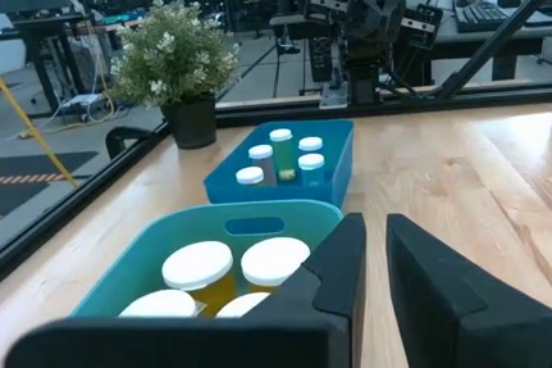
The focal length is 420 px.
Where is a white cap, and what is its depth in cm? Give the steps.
Position in the image: (195, 267)
Endpoints: (163, 277), (231, 254)
Apparent size = sqrt((231 - 163)^2 + (277 - 254)^2) = 72 px
True size: about 4.4 cm
Depth = focal length * true size / apparent size = 420 * 4.4 / 72 = 25.7 cm
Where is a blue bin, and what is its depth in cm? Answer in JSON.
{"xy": [226, 191], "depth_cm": 38.2}
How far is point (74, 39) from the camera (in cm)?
365.2
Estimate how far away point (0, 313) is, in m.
0.345
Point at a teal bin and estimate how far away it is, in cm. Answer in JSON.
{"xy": [240, 223], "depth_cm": 32.7}
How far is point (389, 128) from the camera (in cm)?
67.4
